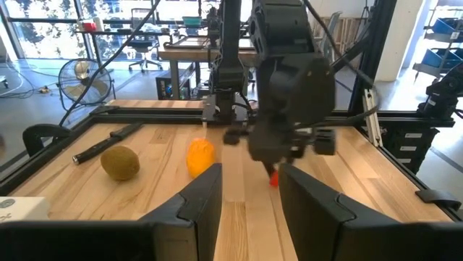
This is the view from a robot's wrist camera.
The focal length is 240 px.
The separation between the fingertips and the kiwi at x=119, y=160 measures 370 mm.
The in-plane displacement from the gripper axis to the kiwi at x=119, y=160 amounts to 212 mm left and 132 mm down.
